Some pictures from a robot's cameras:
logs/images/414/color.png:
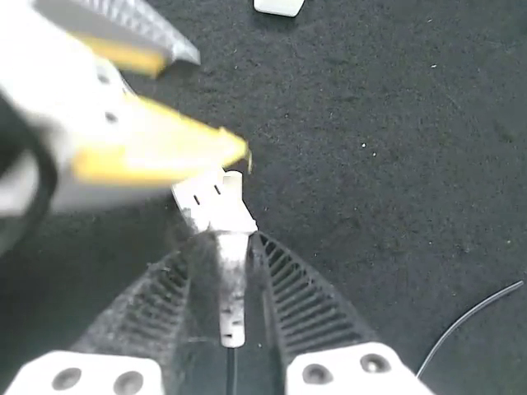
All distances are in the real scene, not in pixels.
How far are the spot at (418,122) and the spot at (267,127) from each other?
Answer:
Around 105 mm.
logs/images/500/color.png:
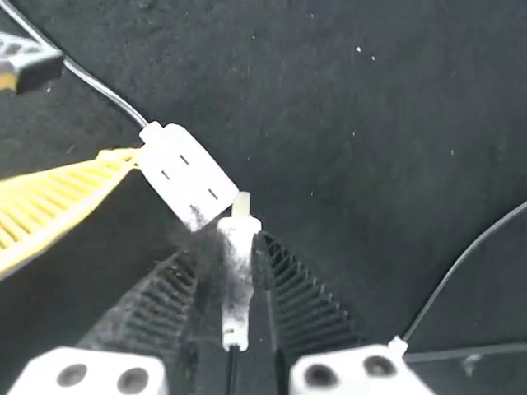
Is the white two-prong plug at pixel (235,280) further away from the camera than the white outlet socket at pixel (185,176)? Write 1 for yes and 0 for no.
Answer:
0
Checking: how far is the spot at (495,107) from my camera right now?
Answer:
Close to 196 mm.
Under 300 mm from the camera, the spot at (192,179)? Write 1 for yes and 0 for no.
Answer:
1
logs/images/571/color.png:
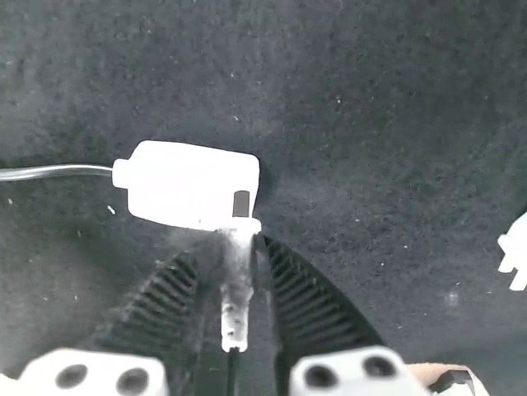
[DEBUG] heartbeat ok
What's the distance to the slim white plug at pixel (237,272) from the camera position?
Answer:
That's 122 mm.
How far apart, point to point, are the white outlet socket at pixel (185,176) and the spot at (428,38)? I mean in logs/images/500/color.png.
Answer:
Approximately 140 mm.
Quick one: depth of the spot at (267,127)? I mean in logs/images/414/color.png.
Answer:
The camera is 225 mm from the spot at (267,127).
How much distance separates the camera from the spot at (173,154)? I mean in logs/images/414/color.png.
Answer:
95 mm from the camera.
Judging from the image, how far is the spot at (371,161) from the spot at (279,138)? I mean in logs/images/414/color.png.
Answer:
Somewhere around 61 mm.
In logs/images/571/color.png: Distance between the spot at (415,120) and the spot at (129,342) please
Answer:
I'd say 123 mm.
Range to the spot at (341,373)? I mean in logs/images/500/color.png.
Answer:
That's 72 mm.
